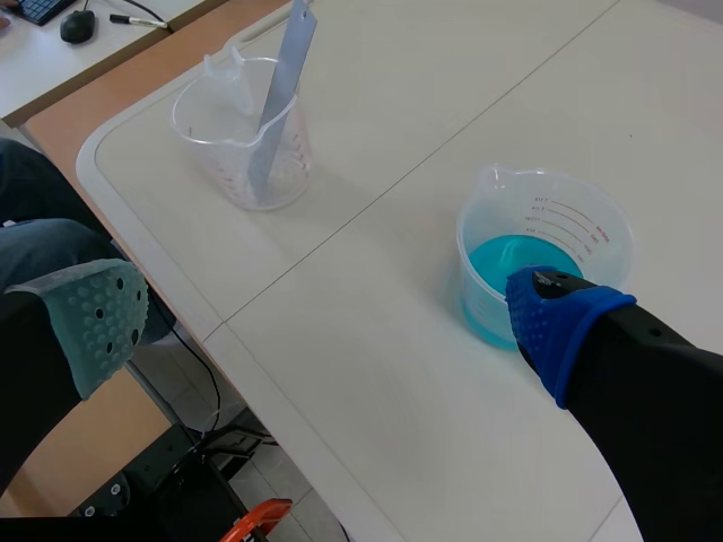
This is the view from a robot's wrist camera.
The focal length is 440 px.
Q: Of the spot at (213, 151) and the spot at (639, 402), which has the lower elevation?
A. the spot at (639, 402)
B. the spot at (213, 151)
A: B. the spot at (213, 151)
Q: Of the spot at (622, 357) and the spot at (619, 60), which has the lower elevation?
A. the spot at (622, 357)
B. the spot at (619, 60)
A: B. the spot at (619, 60)
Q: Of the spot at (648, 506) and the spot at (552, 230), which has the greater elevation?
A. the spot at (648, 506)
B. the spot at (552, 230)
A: A. the spot at (648, 506)
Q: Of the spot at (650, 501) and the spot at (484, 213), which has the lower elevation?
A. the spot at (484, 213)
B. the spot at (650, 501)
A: A. the spot at (484, 213)
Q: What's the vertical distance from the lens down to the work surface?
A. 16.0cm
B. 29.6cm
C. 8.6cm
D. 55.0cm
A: B. 29.6cm
